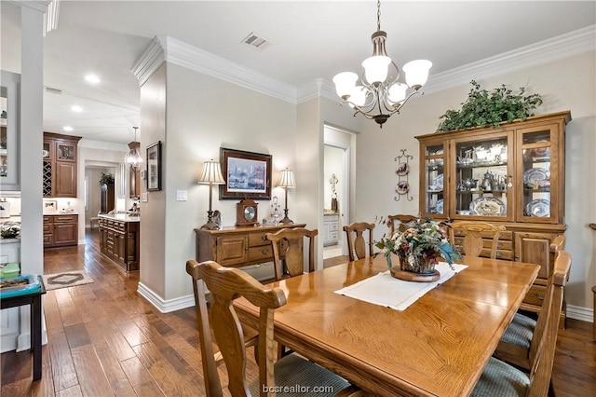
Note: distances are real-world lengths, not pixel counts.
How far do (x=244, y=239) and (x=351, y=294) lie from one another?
1993mm

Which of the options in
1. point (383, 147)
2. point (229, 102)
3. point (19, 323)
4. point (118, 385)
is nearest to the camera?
point (118, 385)

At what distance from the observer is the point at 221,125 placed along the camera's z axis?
3.52m

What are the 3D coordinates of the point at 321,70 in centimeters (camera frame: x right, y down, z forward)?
(30, -164, 368)

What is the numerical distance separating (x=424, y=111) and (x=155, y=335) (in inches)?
162

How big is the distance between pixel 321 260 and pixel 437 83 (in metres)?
2.92

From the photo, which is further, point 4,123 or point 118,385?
point 4,123

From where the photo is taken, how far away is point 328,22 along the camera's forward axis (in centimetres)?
268

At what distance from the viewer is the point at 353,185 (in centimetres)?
572

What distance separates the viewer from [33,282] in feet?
6.64

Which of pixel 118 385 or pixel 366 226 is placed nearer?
pixel 118 385

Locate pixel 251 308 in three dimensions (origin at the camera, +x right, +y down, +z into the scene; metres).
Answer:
(-0.20, 0.47, 1.22)

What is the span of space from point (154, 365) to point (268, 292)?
1.91m

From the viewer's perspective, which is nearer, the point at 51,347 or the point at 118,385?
the point at 118,385

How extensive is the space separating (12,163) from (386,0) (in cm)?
324

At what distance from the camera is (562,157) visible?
2693 millimetres

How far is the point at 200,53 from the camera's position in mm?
3238

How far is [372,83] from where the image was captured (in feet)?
6.46

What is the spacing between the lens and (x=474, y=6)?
95.1 inches

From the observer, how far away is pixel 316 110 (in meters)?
4.11

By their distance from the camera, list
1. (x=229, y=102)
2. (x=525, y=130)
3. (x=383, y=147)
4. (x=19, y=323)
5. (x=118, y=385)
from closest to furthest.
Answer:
(x=118, y=385)
(x=19, y=323)
(x=525, y=130)
(x=229, y=102)
(x=383, y=147)

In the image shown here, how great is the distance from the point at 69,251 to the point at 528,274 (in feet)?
25.8

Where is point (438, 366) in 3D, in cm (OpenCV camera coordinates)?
(41, 49, 84)
